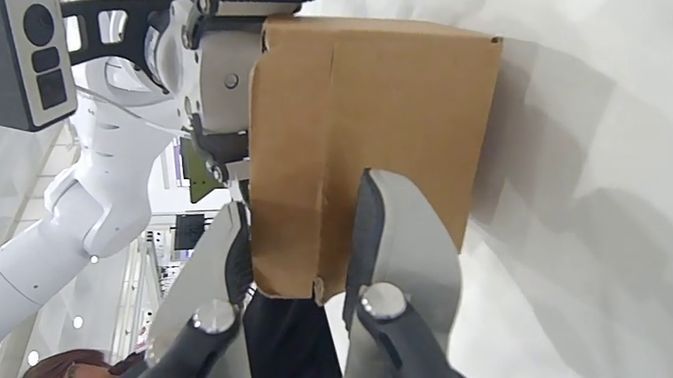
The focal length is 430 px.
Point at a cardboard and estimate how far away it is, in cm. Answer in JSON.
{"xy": [369, 130], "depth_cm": 13.4}
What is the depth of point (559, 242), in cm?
13.8
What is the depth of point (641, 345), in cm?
11.0
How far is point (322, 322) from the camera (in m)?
0.725
